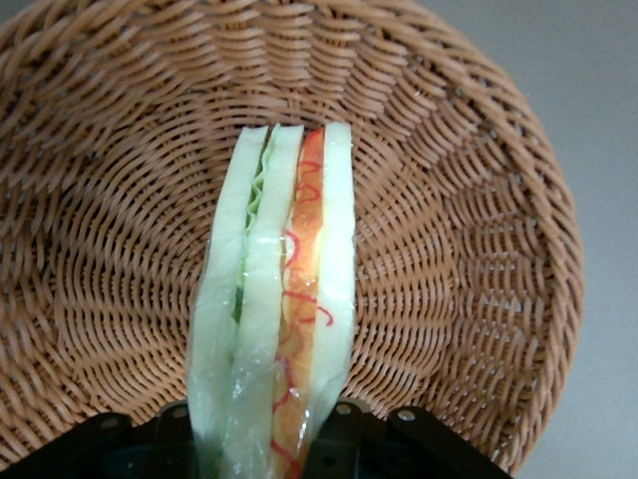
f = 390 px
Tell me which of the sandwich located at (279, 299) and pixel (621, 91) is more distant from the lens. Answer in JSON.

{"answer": "pixel (621, 91)"}

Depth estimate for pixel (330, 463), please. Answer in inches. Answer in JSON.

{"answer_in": 3.6}

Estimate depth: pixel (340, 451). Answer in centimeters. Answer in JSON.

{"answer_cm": 9.4}

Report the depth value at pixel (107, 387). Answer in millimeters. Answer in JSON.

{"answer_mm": 209}

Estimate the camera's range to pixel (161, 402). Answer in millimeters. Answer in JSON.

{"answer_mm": 215}

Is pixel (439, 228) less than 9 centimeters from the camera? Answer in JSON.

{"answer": false}

